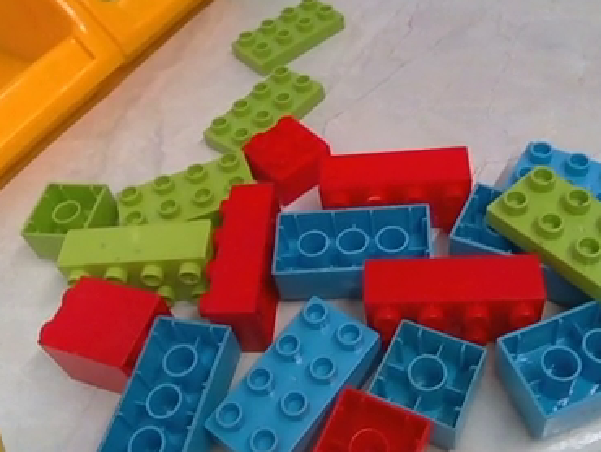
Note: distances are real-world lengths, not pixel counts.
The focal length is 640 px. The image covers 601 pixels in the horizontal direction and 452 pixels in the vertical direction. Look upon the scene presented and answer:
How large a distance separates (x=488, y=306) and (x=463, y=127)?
124mm

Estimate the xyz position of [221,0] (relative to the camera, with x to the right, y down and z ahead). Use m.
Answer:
(-0.054, -0.154, 0.432)

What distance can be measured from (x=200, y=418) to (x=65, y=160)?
0.627 ft

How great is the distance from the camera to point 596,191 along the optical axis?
0.258 meters

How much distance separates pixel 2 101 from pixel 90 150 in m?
0.051

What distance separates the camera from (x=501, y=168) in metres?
0.298

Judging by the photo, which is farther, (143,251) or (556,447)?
(143,251)

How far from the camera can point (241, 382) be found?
0.231 meters

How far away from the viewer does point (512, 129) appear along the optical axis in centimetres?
31.3

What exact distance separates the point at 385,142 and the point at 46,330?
17.9cm

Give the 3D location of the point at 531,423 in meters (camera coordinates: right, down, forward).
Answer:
(0.078, 0.066, 0.213)

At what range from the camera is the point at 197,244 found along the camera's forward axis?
0.849ft

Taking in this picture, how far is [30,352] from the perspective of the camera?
0.908 ft

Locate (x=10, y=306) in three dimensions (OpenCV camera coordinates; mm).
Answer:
(-132, 37, 294)

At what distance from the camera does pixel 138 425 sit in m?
0.232

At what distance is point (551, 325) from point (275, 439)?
0.103m

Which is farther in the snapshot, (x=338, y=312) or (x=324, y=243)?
(x=324, y=243)

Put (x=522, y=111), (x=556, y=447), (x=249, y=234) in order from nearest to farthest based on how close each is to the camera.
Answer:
1. (x=556, y=447)
2. (x=249, y=234)
3. (x=522, y=111)

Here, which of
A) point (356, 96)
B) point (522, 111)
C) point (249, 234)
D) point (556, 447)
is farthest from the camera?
point (356, 96)

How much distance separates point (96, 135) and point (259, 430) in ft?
0.704

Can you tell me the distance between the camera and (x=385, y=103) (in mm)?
340

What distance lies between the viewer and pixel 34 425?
0.255 metres

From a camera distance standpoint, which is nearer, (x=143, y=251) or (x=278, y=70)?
(x=143, y=251)
